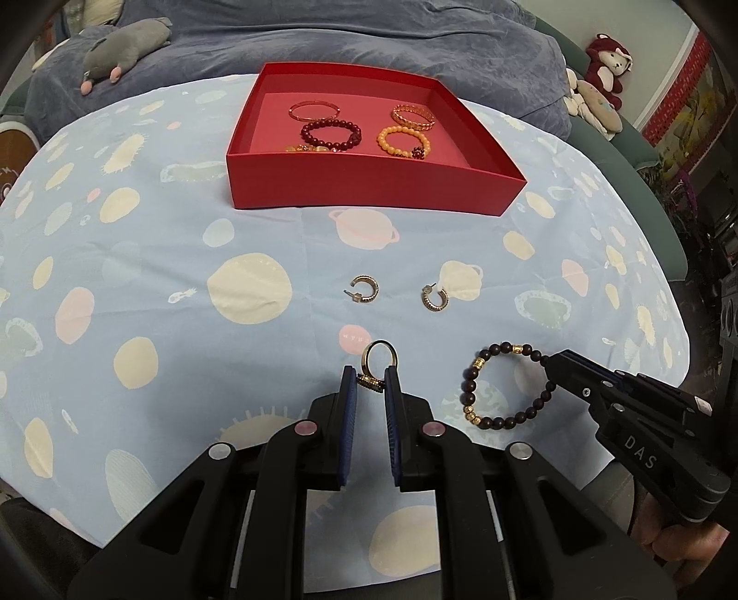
<question>Work out how far the cloth located at 485,392 is from the camera's viewpoint. Use centimetres. Number only.</question>
<answer>16.4</answer>
<question>What's the depth to the surface at 431,273? Use centimetres. Number only.</question>
<answer>19.6</answer>
<question>i need the depth for the surface at 259,159
Use centimetres. Number only.</question>
<answer>15.3</answer>
<question>Give the depth of the red box located at 369,194 relative to the camera. Use centimetres. Number only.</question>
<answer>20.1</answer>
<question>Is the surface at 222,368 less than 10 cm away from where the picture was taken?</question>
<answer>nope</answer>
<question>In this picture, how far from the camera is the surface at 366,104? Use centimetres. Number only.</question>
<answer>30.8</answer>
<question>Q: distance between the cloth located at 485,392 and the red box located at 369,194? Use centimetres. Number only.</question>
<answer>16.0</answer>
<question>Please tell me the depth of the surface at 325,304 as seen from the camera. Use centimetres. Number only.</question>
<answer>16.9</answer>
